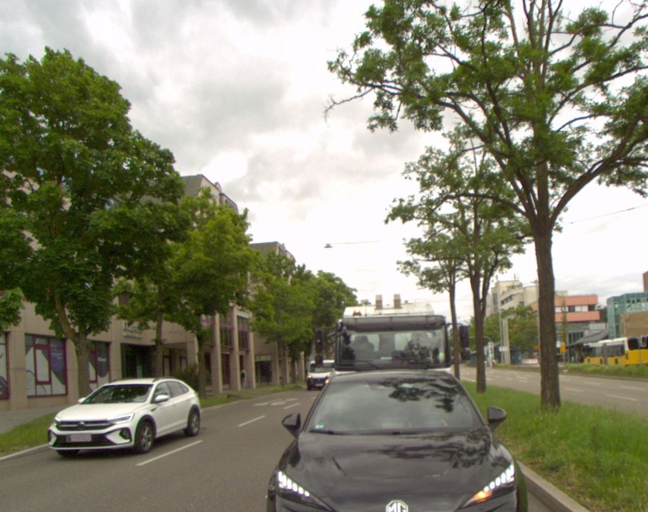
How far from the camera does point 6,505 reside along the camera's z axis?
6890mm

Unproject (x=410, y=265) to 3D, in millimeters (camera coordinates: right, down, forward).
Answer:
(3684, 468, 21543)

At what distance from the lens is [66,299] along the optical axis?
16.4m

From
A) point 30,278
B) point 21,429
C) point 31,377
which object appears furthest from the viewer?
point 31,377

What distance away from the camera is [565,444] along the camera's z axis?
24.5 feet

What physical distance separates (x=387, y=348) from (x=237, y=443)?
4.43 metres

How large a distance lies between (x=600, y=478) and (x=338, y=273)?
68732mm

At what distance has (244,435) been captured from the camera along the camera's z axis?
13111mm

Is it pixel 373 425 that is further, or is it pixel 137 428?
pixel 137 428

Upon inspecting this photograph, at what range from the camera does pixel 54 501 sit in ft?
22.9

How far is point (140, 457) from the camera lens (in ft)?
33.2

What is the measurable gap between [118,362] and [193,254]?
10.6 meters

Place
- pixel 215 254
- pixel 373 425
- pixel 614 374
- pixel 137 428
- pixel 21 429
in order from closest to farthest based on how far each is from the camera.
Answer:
pixel 373 425
pixel 137 428
pixel 21 429
pixel 215 254
pixel 614 374

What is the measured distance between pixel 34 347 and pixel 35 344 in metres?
0.10

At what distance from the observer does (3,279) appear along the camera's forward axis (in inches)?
691

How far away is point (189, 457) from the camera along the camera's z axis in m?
10.1

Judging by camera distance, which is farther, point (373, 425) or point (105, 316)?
point (105, 316)

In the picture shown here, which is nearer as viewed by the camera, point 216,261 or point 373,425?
point 373,425

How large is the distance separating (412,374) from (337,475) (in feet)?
18.8

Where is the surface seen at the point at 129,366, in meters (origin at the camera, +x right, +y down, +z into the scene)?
(-12.67, 7.46, 34.91)

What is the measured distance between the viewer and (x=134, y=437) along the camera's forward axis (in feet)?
32.4

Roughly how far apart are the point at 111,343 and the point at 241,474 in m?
25.8

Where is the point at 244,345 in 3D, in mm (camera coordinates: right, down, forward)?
(-6440, 7577, 43116)
